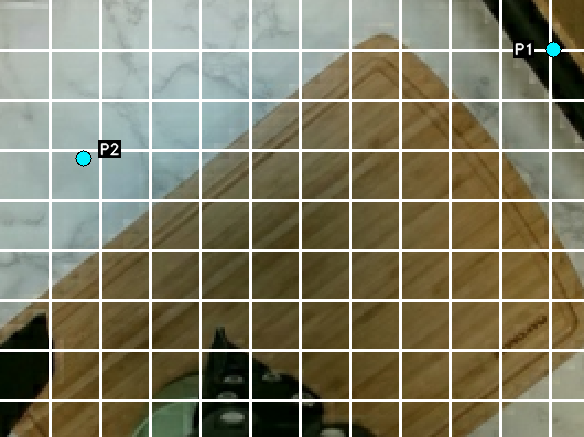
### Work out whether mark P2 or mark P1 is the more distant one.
Mark P2

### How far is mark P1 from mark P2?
32.8 centimetres

